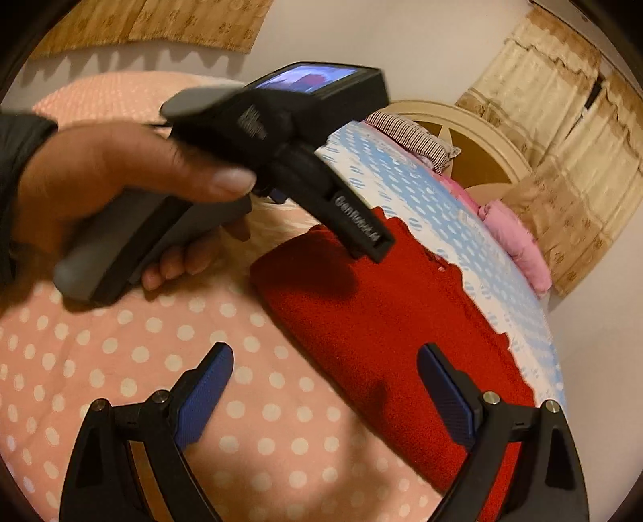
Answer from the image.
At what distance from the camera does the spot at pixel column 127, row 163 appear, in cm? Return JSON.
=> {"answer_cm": 6.0}
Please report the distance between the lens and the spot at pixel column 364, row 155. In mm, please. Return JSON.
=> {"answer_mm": 526}
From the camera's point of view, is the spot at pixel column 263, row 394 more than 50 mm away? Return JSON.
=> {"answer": true}
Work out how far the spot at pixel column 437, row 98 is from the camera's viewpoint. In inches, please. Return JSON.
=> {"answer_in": 47.8}
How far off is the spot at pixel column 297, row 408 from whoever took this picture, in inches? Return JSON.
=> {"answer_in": 4.3}
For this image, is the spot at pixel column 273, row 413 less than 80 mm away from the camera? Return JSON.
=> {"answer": false}
